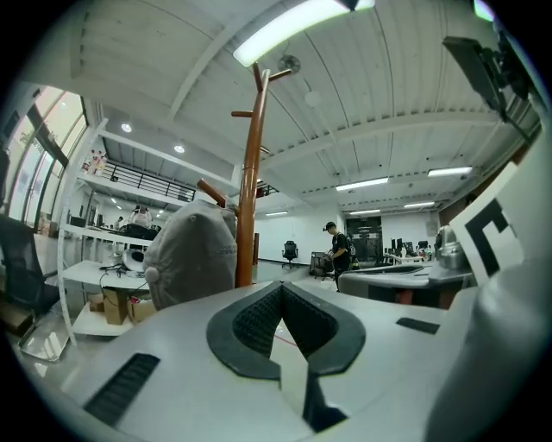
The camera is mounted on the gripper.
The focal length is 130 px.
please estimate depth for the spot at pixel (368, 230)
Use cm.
around 499 centimeters
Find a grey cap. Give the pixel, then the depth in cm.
(191, 255), 13 centimeters
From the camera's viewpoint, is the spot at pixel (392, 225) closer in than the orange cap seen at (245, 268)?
no orange cap in view
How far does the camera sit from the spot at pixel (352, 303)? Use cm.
around 6 centimeters
